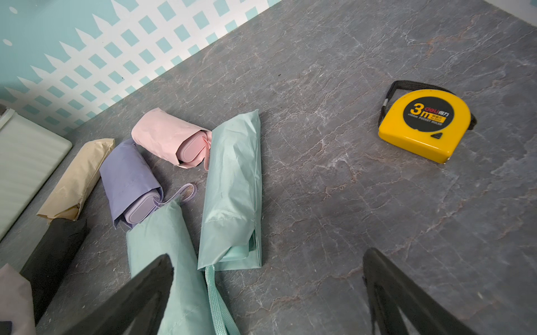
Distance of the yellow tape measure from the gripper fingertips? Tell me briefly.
About 17.8 cm from the yellow tape measure.
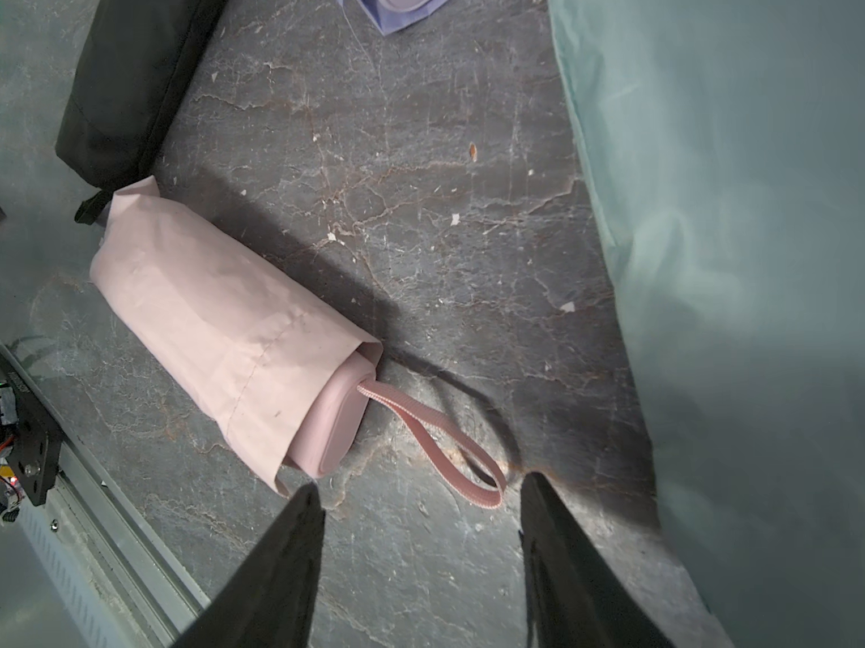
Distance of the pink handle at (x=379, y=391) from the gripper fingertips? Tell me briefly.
About 5.3 cm from the pink handle.
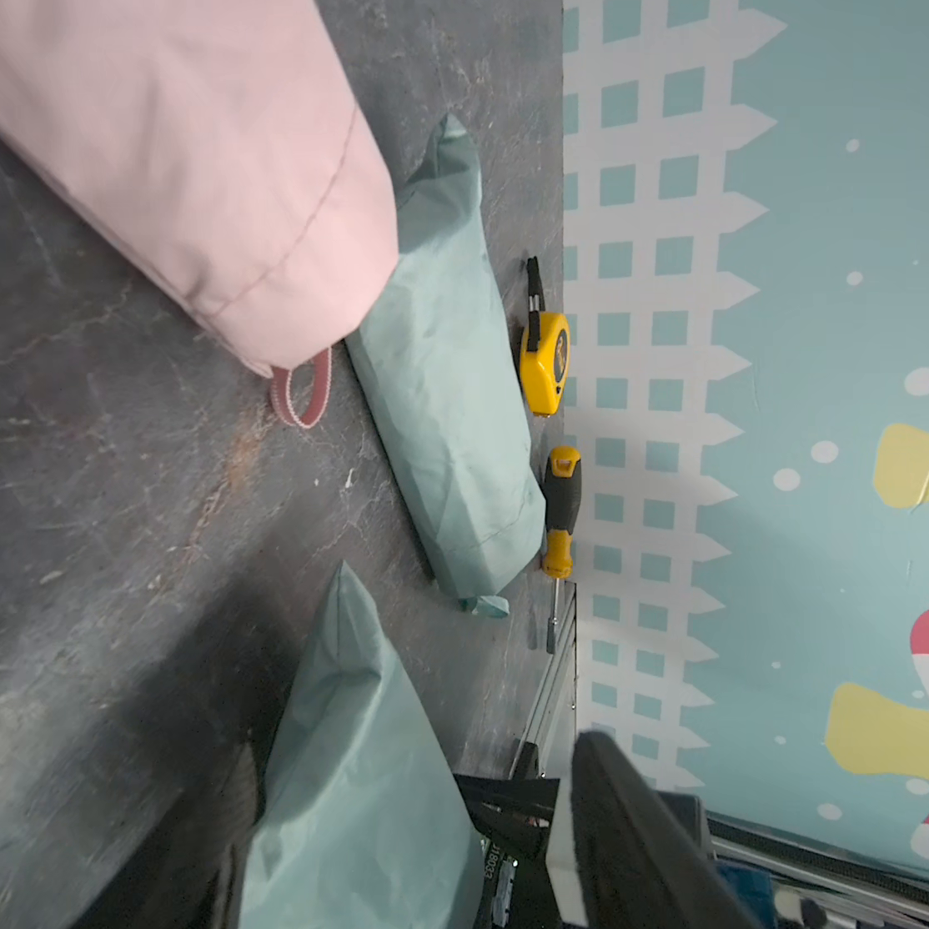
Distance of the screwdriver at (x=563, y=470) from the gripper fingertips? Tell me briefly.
About 39.1 cm from the screwdriver at (x=563, y=470).
